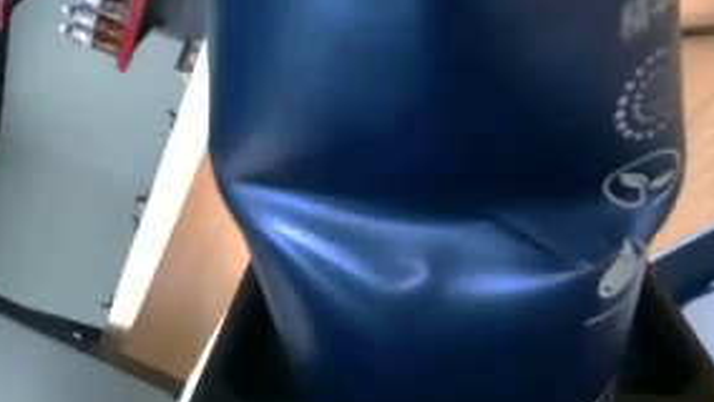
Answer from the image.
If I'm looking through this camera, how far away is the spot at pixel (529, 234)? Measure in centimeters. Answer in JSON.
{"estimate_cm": 5.5}
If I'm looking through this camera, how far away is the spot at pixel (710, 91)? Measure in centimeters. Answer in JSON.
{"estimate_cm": 31.7}
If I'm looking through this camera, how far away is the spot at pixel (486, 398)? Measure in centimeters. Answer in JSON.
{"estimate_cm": 6.1}
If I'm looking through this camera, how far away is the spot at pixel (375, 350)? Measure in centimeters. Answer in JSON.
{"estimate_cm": 6.0}
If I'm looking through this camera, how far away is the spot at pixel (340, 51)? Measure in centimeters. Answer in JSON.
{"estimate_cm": 5.3}
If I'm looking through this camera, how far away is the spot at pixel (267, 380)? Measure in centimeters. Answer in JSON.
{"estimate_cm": 8.4}
